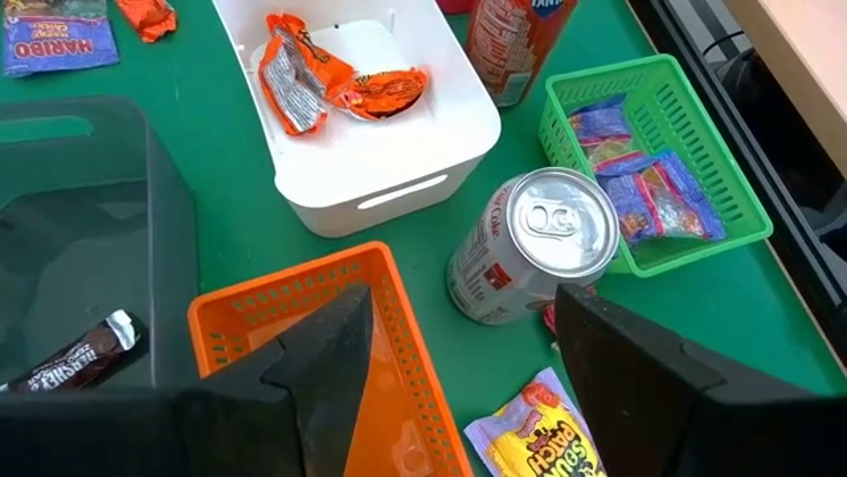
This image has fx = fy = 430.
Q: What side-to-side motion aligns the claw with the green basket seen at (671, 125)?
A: Just about 7.3in right.
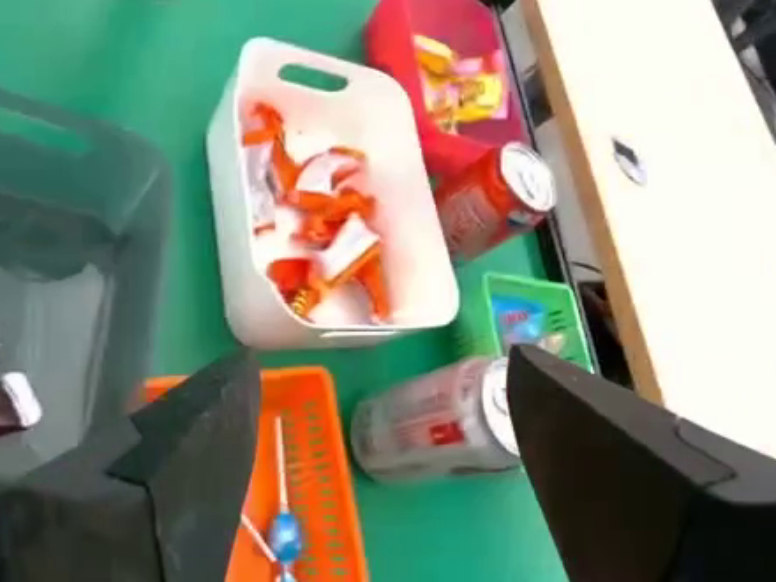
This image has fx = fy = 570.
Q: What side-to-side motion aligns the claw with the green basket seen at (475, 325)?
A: Just about 3.9in right.
